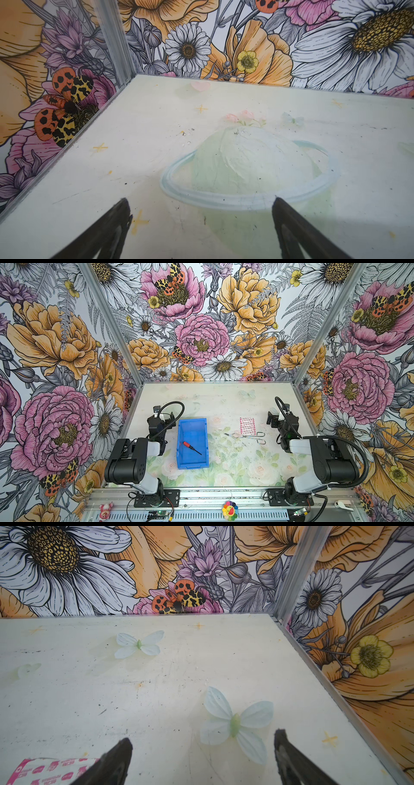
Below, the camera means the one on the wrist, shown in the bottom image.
Before approaching the pink-and-white packet seen at <51, 769>, the arm must first move 168 millimetres to the left and 85 millimetres down.
Depth-wise, along the approach, the pink-and-white packet seen at <51, 769> lies in front of the fingers by 34 millimetres.
